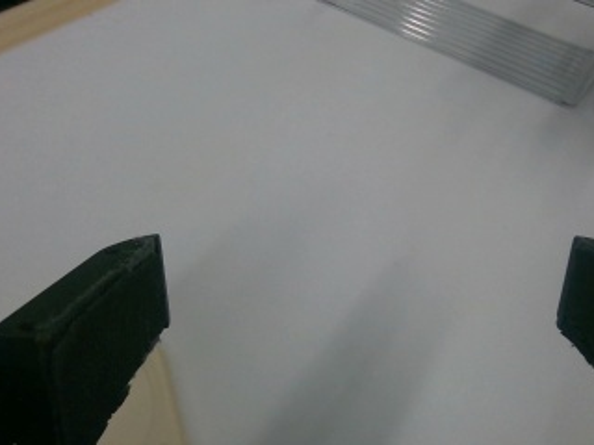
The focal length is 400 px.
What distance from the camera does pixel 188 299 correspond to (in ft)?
0.694

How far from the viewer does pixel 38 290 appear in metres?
0.214

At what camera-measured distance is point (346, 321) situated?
0.670 ft

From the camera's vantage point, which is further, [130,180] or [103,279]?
[130,180]

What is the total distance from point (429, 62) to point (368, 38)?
5.8 cm

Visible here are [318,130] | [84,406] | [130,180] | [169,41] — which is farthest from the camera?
[169,41]

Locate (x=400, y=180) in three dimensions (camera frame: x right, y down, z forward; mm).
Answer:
(67, -27, 257)

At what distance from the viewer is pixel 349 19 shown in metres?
0.364

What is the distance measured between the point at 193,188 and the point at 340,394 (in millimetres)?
147

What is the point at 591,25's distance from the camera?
370 mm

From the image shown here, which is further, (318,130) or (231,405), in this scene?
(318,130)

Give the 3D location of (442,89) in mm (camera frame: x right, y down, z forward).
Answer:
(115, -105, 310)

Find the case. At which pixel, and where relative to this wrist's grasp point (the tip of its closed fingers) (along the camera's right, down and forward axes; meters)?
[151,408], offset (-0.079, 0.071, 0.060)

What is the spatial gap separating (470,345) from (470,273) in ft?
0.138

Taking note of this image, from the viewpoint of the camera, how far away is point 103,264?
0.077 metres

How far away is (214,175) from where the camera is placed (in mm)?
258

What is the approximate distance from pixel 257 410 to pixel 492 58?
13.05 inches

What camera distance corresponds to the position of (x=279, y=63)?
324mm
